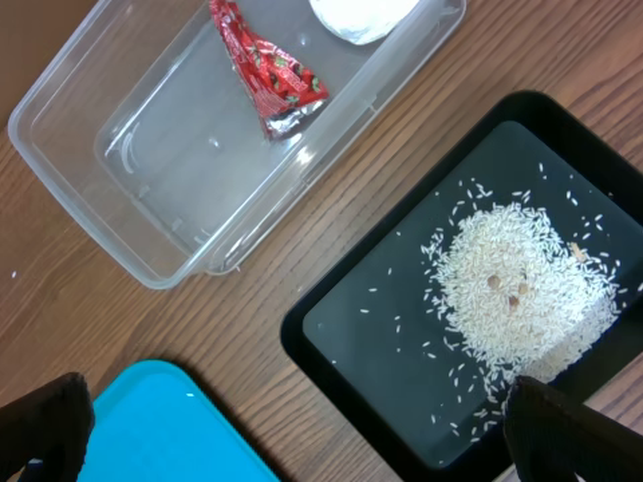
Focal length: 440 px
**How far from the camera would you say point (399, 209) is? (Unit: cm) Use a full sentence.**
In this image, the depth of point (399, 209) is roughly 36.9 cm.

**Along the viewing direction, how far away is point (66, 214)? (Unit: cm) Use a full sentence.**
Looking through the camera, point (66, 214) is about 41.8 cm away.

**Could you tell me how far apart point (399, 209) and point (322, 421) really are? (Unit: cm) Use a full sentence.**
The vector from point (399, 209) to point (322, 421) has a length of 19.2 cm.

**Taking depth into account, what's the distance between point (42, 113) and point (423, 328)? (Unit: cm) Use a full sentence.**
A straight line from point (42, 113) to point (423, 328) would be 34.8 cm long.

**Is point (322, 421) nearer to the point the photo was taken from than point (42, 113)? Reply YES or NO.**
NO

